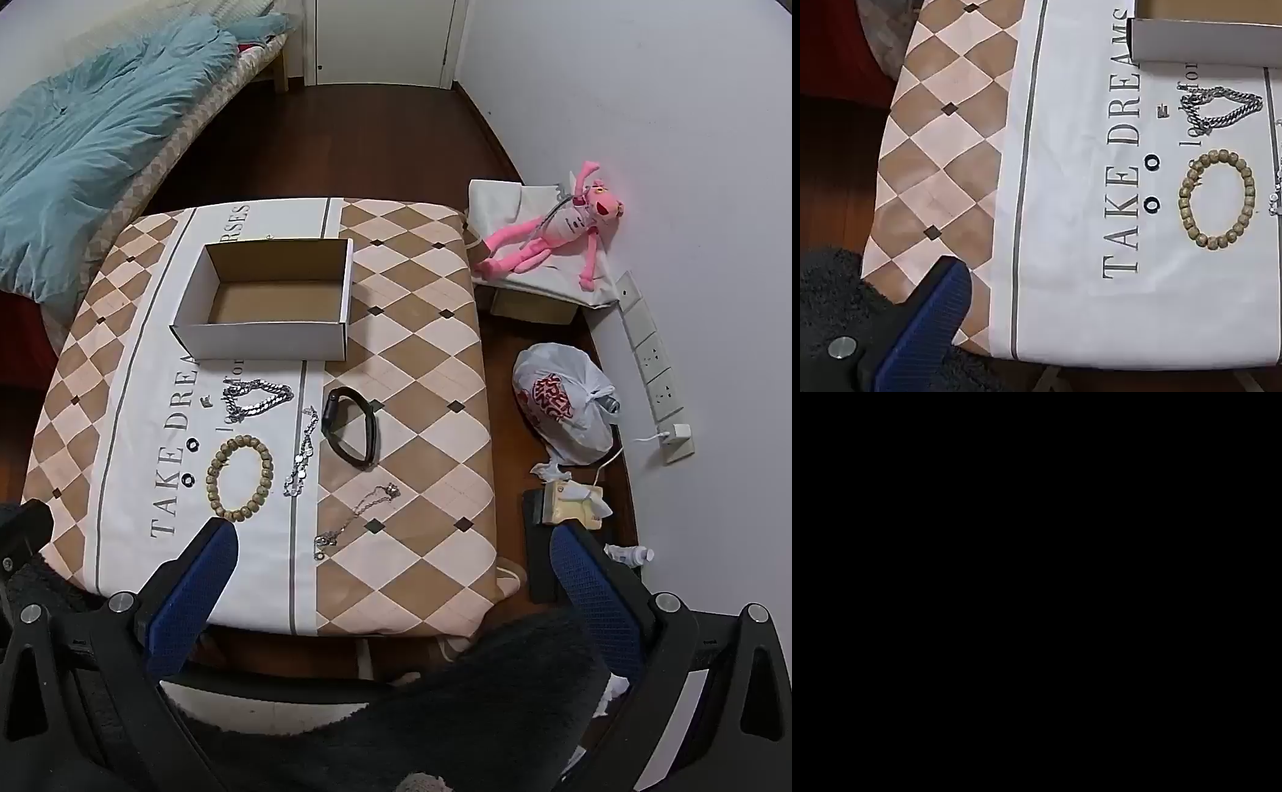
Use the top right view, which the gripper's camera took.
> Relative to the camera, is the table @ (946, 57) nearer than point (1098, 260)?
No.
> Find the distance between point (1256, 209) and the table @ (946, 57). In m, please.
0.340 m.
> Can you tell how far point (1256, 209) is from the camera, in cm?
32.1 cm.
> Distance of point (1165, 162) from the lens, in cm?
34.7 cm.
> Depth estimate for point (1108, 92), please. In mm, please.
372 mm.
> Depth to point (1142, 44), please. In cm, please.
34.3 cm.
